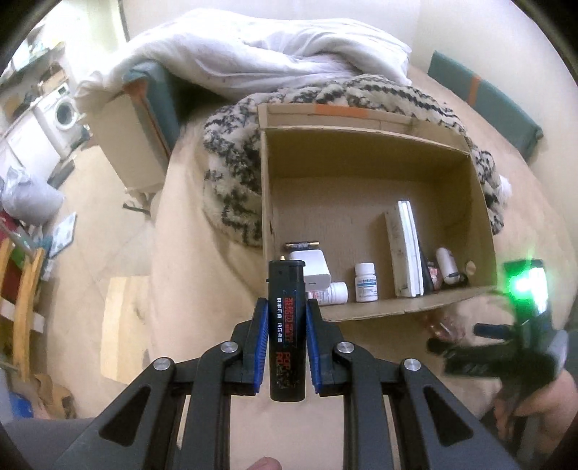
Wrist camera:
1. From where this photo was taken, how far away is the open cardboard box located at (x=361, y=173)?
29.6cm
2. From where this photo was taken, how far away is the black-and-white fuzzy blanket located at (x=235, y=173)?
28.3cm
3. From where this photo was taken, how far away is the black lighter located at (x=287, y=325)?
10.7cm
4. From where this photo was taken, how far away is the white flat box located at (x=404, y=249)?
25.0cm
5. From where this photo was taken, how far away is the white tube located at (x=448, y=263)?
25.2cm
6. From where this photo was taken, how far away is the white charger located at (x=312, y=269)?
23.6cm
